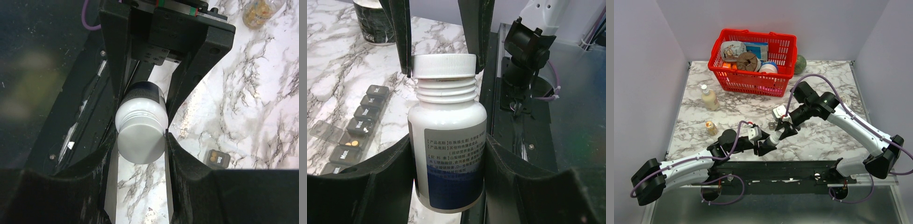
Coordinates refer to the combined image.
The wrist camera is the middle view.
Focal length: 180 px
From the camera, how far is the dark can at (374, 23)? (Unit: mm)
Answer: 448
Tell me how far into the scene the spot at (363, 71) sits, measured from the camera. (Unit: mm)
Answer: 429
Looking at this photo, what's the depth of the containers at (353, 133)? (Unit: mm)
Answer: 307
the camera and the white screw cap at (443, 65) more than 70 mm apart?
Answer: Yes
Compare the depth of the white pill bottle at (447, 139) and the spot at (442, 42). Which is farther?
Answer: spot at (442, 42)
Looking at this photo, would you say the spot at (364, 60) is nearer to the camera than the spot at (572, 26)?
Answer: Yes
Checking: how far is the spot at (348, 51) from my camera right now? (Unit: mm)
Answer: 470
